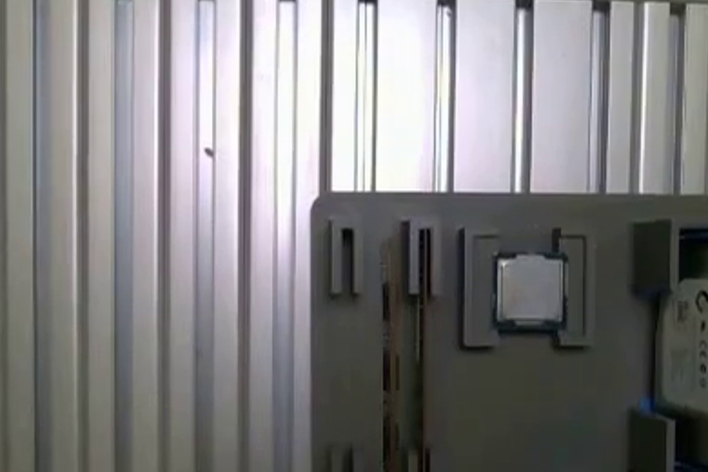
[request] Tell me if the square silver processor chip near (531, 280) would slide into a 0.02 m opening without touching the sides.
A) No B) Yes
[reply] A
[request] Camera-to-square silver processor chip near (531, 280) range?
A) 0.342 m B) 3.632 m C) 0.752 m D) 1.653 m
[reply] A
